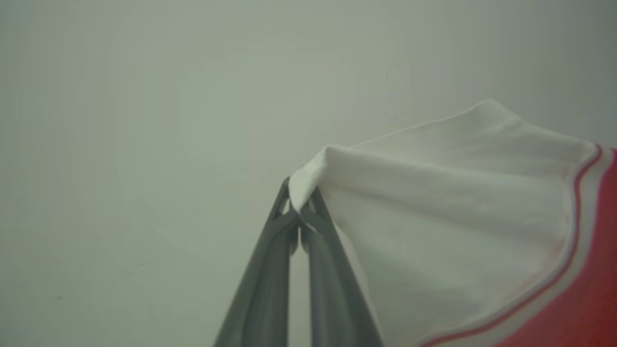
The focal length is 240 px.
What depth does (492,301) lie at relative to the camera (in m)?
0.146

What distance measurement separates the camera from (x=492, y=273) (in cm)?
14.8

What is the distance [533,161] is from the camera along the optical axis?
158mm

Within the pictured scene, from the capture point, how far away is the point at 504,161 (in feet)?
0.519

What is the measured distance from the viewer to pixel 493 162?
158 mm

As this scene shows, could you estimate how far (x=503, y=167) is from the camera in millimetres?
157

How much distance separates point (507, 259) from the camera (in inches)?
5.92
